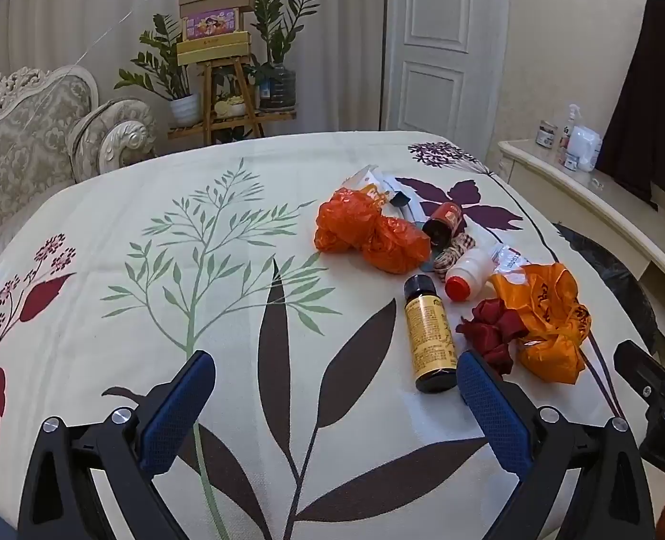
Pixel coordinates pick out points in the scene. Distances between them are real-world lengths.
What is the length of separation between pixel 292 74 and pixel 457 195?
1108 mm

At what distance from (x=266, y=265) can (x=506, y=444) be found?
0.605 feet

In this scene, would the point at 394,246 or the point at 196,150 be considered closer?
the point at 394,246

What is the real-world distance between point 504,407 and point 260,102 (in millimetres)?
1354

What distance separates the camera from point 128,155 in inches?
30.02

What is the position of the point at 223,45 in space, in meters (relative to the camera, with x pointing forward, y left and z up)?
(0.811, 0.412, 0.847)

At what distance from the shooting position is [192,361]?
0.10 metres

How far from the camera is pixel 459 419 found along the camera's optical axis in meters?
0.12

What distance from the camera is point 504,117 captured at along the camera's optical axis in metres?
1.22

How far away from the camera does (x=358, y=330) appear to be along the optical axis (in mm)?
169

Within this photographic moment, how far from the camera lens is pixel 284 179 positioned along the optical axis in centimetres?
31.2

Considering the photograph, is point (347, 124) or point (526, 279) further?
point (347, 124)

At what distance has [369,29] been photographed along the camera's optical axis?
1518mm

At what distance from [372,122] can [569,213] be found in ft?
5.45

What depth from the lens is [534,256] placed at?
21.1 centimetres

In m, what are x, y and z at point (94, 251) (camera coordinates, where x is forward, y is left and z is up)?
(0.225, 0.241, 0.019)

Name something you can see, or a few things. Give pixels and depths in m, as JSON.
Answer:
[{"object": "red-orange bag", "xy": [369, 231], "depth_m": 0.192}, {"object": "red bottle", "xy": [444, 224], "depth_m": 0.200}, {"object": "orange bag", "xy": [546, 321], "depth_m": 0.140}, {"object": "red cap", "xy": [457, 289], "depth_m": 0.175}, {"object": "yellow-labelled bottle", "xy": [430, 341], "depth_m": 0.140}, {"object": "dark red ribbon", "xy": [493, 333], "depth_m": 0.133}]

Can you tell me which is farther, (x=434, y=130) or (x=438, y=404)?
(x=434, y=130)
